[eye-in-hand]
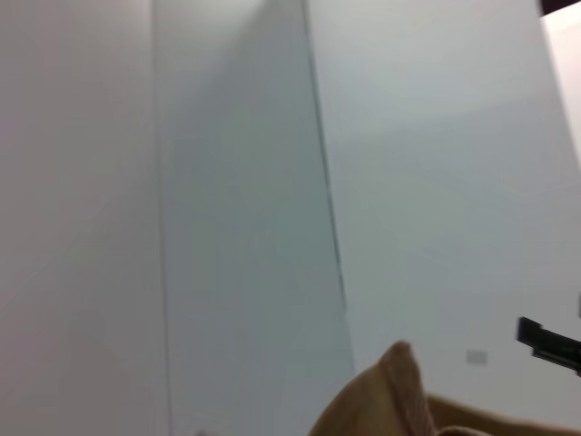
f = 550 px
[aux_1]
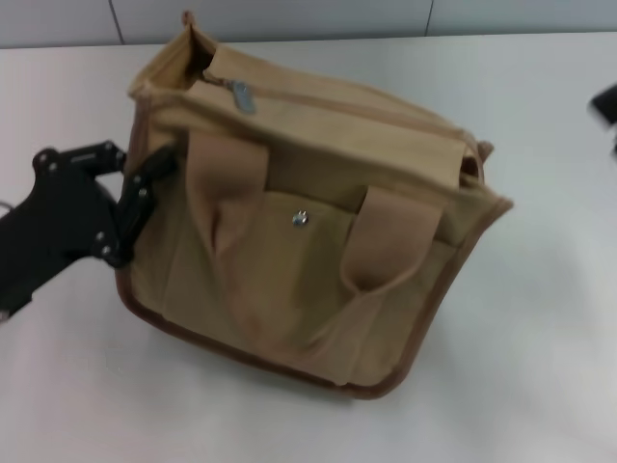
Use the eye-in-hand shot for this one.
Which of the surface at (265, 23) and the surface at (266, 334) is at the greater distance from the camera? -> The surface at (265, 23), it's more distant.
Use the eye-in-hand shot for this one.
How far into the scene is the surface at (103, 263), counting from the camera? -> 53.7 cm or so.
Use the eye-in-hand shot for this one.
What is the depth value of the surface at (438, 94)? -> I'd estimate 102.5 cm.
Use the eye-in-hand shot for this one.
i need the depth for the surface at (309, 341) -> Approximately 88.0 cm.
